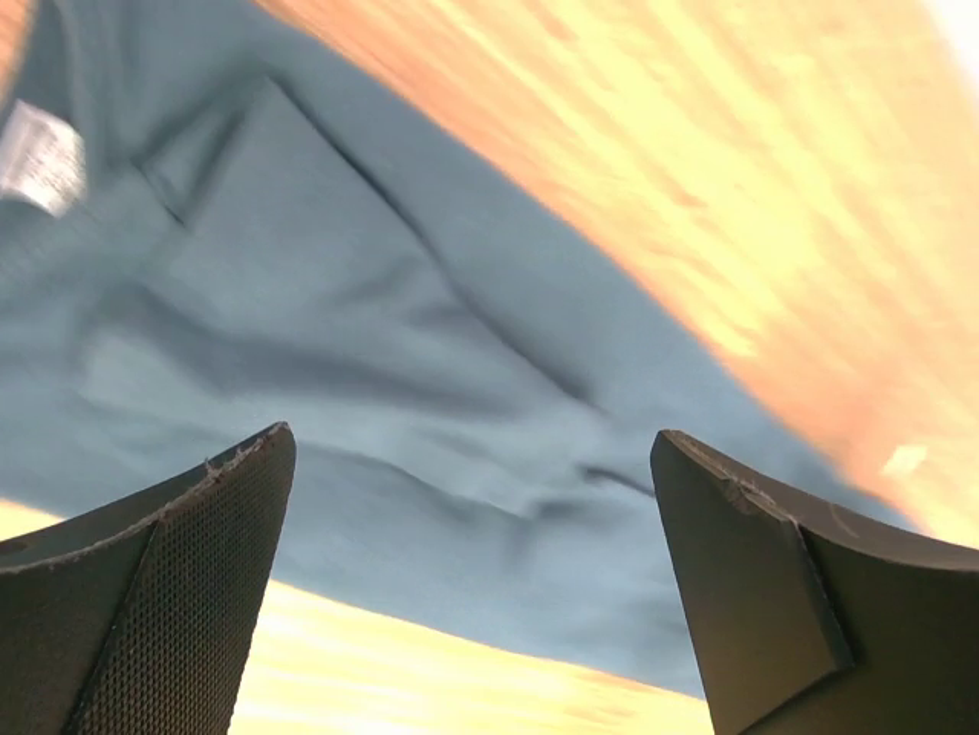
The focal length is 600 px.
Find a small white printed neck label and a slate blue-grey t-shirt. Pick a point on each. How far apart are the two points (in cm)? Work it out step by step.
Small white printed neck label: at (42, 152), depth ≈ 18.7 cm
Slate blue-grey t-shirt: at (280, 248), depth ≈ 22.5 cm
Offset in the image plane ≈ 6.6 cm
Depth offset = 22.5 - 18.7 = 3.8 cm
Distance = sqrt(offset in the image plane^2 + depth offset^2) = sqrt(6.6^2 + 3.8^2) = 7.6 cm
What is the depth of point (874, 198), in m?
0.352
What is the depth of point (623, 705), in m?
0.407
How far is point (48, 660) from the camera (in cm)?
6.5
